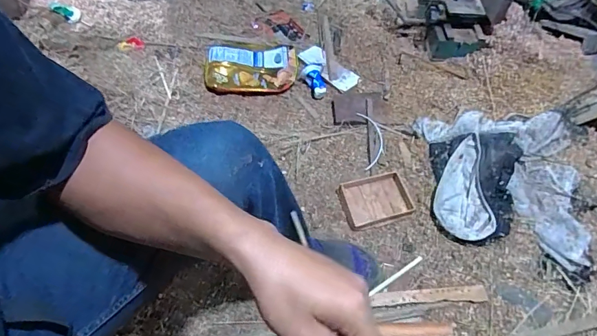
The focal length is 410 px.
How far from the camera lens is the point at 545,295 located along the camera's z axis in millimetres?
898

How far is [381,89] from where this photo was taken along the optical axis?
4.072ft

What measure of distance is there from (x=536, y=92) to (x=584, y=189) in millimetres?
293

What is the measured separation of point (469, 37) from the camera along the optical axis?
121.9 centimetres

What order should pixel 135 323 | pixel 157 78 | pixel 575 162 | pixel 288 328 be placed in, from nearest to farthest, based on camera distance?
1. pixel 288 328
2. pixel 135 323
3. pixel 575 162
4. pixel 157 78

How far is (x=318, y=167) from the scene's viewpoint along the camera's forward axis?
1084mm

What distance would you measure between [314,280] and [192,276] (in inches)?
26.04

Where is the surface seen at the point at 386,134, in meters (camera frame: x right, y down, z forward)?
(0.244, -0.093, 1.138)

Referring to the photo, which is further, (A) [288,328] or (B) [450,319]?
(B) [450,319]

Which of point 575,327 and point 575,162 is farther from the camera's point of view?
point 575,162

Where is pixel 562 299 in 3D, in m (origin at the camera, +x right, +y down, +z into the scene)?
(0.584, 0.291, 0.902)

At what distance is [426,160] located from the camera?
1.066 metres

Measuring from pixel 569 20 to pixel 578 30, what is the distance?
61mm

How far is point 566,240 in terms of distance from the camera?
940 millimetres

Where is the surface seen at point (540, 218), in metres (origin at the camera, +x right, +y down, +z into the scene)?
(0.570, 0.119, 0.959)

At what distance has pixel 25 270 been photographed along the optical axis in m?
0.438

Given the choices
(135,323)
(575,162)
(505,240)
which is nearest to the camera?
(135,323)

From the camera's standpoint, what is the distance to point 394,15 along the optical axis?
1402 mm

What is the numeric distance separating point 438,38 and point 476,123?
338mm

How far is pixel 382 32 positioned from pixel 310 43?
0.257 m

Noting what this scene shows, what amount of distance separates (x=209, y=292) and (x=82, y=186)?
1.923 feet

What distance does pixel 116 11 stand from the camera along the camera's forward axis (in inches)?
56.64

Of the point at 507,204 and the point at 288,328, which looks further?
the point at 507,204
